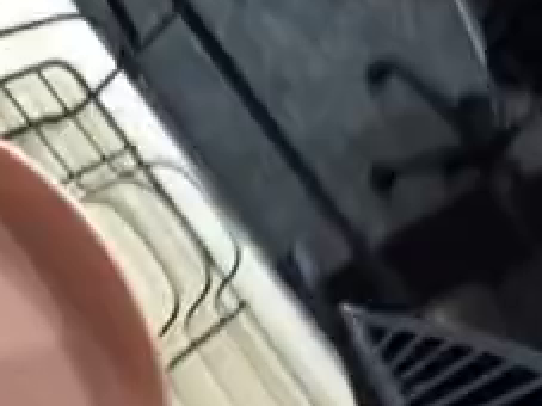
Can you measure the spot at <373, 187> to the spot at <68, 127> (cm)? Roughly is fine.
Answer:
roughly 151 centimeters
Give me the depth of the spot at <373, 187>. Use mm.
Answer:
It's 1967 millimeters away.
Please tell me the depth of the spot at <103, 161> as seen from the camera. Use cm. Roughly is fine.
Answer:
49 centimeters, roughly.
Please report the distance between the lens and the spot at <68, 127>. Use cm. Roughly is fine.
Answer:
Around 49 centimeters.
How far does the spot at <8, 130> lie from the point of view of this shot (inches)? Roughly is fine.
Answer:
Around 18 inches.
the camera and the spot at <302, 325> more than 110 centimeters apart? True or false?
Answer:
False.
